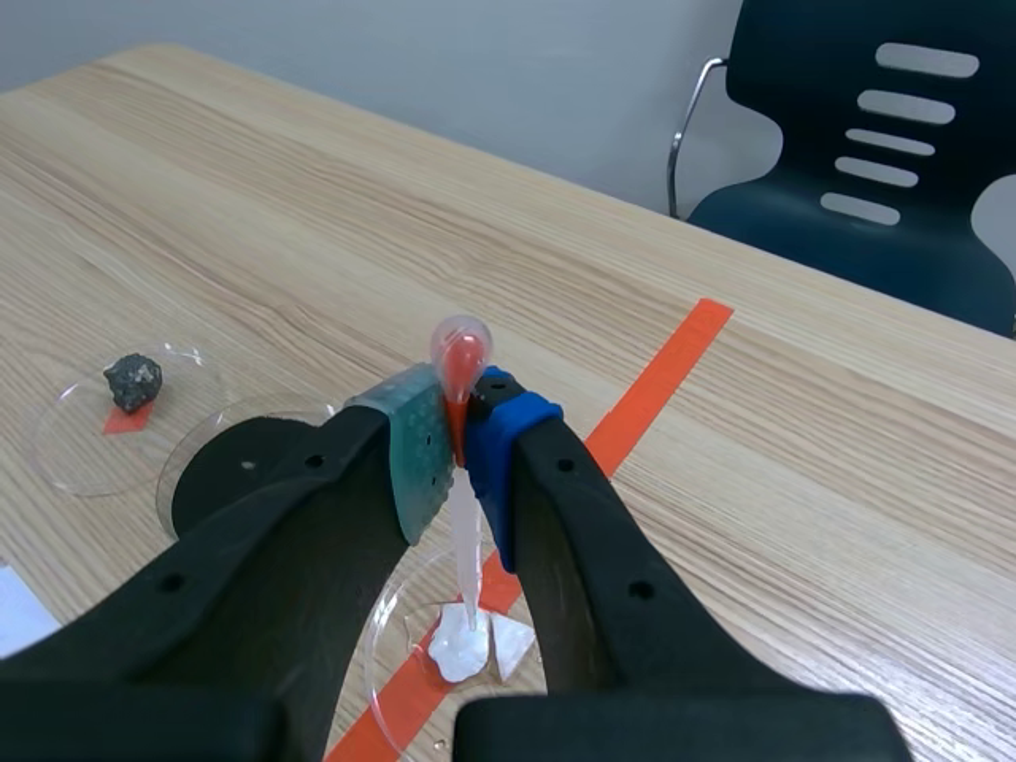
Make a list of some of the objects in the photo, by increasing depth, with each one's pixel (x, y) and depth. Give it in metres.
- white paper: [511, 638], 0.226 m
- clear petri dish: [399, 670], 0.229 m
- black disc: [232, 464], 0.291 m
- clear petri dish: [78, 445], 0.303 m
- dark gray rock: [134, 381], 0.308 m
- clear petri dish: [286, 405], 0.318 m
- dark blue chair: [894, 118], 0.774 m

